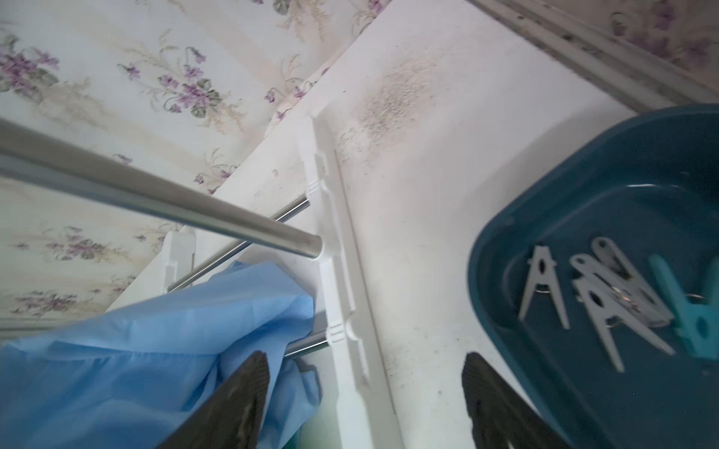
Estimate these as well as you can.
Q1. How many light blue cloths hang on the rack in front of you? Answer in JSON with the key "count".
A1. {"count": 1}

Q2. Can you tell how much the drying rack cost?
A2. Can't tell from the photo.

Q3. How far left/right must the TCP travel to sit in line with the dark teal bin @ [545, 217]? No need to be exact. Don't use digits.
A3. Right: one hundred forty-one millimetres

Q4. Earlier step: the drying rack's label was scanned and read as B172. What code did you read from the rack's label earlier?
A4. B172

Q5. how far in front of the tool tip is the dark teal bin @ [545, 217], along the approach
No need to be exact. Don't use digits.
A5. One hundred sixteen millimetres

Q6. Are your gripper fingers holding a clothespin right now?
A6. No, they're empty.

